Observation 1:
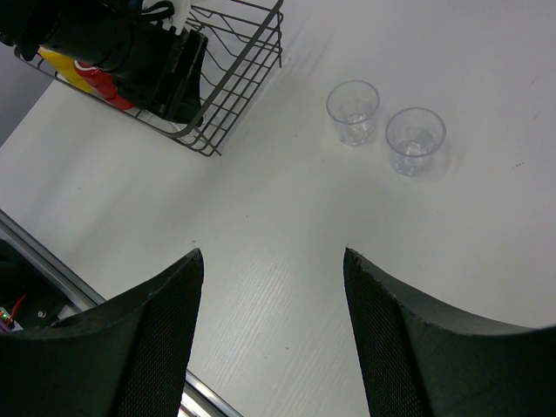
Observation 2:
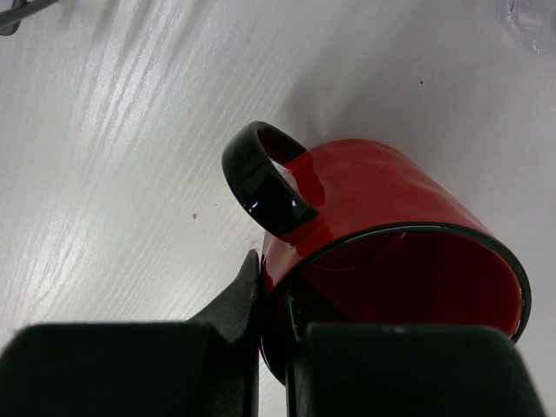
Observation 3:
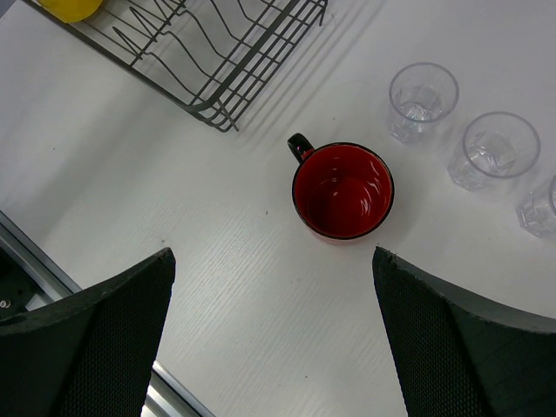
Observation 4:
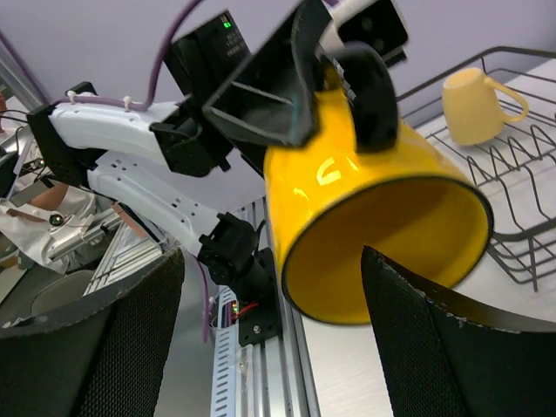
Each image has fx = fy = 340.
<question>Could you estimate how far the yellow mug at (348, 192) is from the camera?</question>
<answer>11.5 centimeters</answer>
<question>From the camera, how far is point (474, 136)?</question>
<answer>55.1 centimeters</answer>
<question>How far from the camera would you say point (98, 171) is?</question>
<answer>46.6 centimeters</answer>
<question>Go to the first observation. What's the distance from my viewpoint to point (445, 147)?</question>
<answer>43.4 centimeters</answer>
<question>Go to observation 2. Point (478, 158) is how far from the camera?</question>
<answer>17.4 centimeters</answer>
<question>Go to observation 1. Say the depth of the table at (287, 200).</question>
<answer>46.7 centimeters</answer>
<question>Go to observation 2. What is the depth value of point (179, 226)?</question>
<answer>18.8 centimeters</answer>
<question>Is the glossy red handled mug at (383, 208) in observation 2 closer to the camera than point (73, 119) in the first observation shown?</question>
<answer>yes</answer>
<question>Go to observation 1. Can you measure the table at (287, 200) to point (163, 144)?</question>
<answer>23.8 centimeters</answer>
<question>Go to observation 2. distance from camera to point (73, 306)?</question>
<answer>21.6 centimeters</answer>
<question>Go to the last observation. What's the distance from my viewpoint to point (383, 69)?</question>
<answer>11.0 centimeters</answer>
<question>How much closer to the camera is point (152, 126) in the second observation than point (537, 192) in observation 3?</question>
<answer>19.1 centimeters</answer>
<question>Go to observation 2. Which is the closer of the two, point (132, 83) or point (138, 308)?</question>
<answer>point (132, 83)</answer>
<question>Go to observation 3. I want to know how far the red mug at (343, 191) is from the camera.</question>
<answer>37.8 centimeters</answer>
